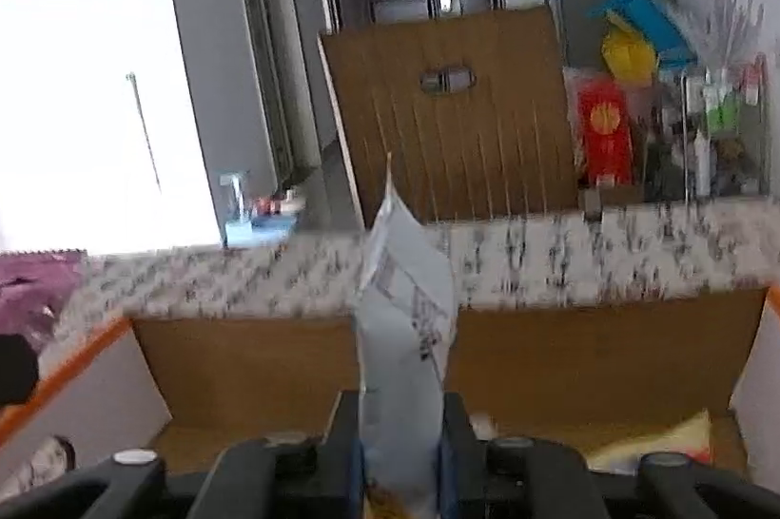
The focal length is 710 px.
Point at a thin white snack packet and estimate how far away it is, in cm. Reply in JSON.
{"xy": [404, 317], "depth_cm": 10.4}
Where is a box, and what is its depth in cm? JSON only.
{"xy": [769, 384], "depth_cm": 26.4}
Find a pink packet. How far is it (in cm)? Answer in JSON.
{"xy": [3, 294], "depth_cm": 16.9}
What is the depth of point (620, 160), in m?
1.793
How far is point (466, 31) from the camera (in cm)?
112.8
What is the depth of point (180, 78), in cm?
263.9
